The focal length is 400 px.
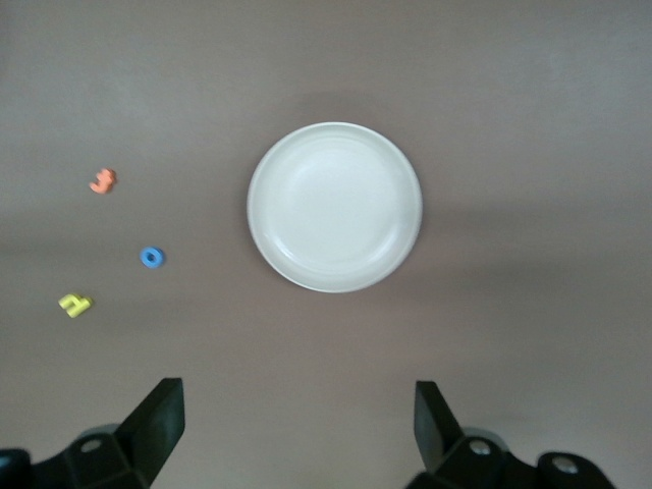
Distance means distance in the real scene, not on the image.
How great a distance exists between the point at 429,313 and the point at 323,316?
0.449 ft

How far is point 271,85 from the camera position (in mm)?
444

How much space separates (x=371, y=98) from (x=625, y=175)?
319 millimetres

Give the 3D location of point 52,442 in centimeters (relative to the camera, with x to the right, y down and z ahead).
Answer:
(-39.5, 28.1, 55.9)

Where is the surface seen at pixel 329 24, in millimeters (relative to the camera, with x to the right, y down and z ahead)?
(1, -243, 430)

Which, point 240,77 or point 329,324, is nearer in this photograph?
point 240,77

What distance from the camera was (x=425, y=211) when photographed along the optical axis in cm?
47.8

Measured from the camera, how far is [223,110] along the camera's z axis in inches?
17.74

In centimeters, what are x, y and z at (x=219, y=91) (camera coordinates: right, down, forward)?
(-12.4, -17.6, 44.6)

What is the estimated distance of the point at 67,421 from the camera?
551mm

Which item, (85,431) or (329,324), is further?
(85,431)

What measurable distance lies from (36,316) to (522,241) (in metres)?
0.632

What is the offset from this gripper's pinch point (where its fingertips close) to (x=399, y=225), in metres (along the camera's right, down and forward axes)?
(0.095, -0.084, 0.303)

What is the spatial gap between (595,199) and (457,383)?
0.956 feet

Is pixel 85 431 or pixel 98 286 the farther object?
pixel 85 431

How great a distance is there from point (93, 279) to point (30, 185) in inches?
5.24

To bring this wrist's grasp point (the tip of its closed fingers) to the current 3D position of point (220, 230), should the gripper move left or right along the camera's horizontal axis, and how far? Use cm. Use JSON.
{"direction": "left", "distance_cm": 12.2}

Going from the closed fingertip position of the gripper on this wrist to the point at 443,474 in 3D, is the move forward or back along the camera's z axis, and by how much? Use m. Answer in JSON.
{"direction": "back", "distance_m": 0.071}

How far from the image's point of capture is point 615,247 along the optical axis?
1.603ft

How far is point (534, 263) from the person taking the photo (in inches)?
19.42

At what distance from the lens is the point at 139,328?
51.6 cm

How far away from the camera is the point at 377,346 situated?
1.709ft

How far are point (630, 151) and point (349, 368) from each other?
1.424ft

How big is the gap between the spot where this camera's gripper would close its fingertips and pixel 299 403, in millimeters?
411

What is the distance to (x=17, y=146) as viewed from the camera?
0.460m
